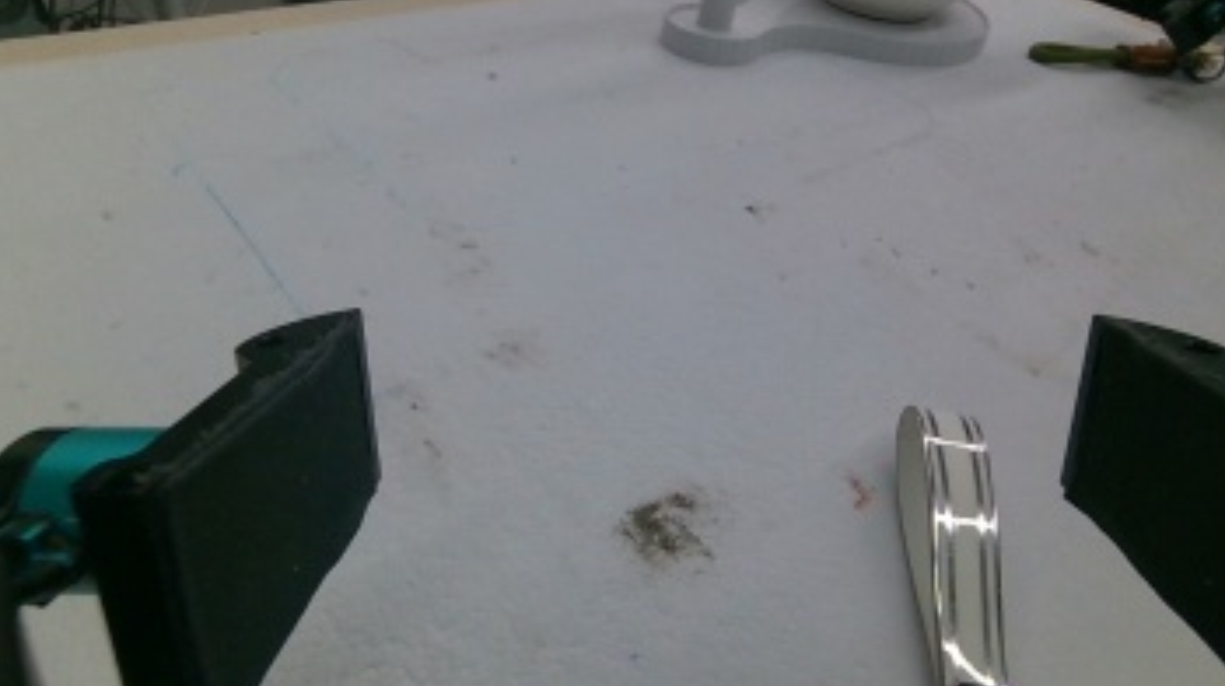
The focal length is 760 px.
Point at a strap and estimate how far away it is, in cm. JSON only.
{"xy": [953, 551], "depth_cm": 17.7}
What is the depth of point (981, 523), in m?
0.181
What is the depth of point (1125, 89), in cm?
49.0
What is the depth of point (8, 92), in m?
0.310
